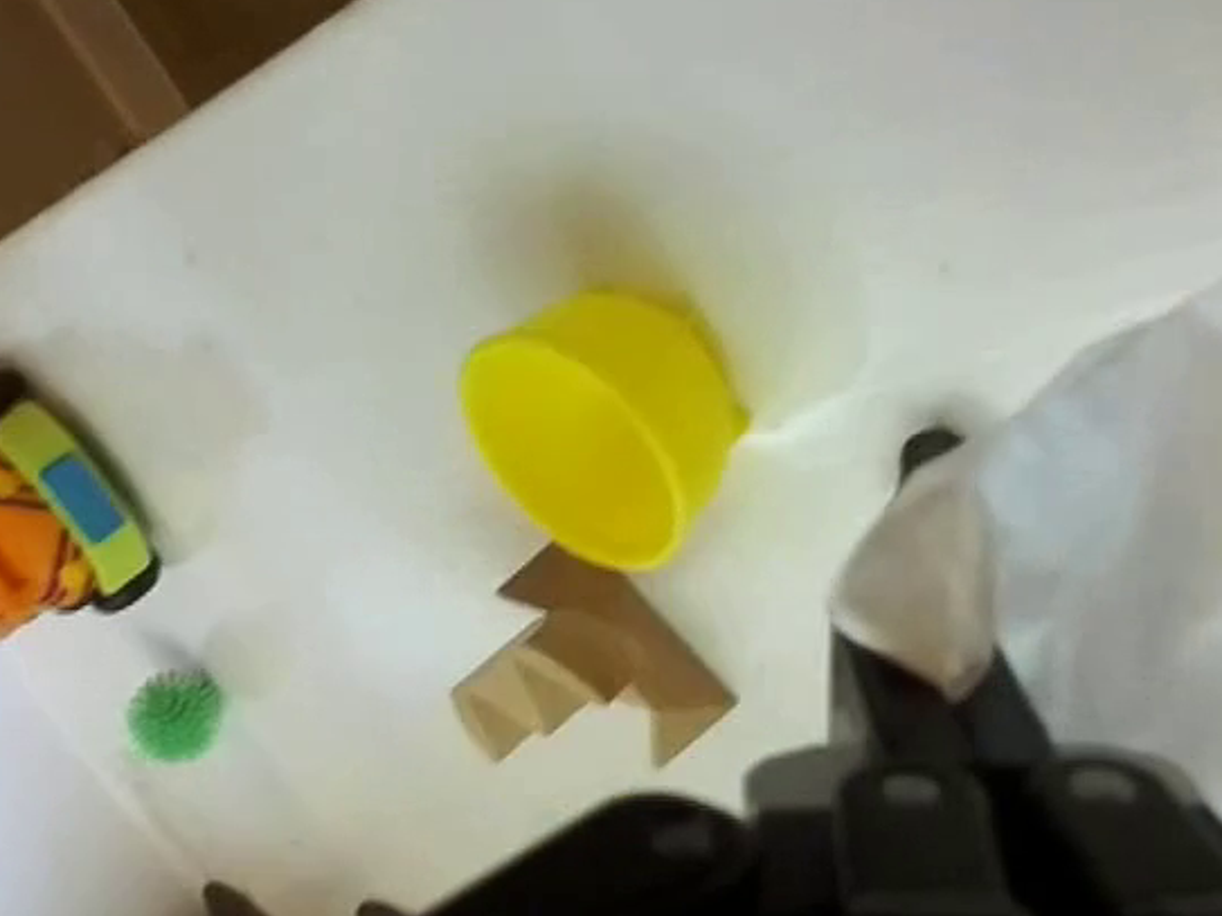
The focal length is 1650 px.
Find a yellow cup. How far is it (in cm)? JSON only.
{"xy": [599, 401], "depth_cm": 34.6}
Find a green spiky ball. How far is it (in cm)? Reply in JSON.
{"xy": [178, 705], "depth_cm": 68.2}
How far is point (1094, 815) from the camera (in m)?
0.124
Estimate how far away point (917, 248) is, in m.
0.298
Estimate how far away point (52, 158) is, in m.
2.017
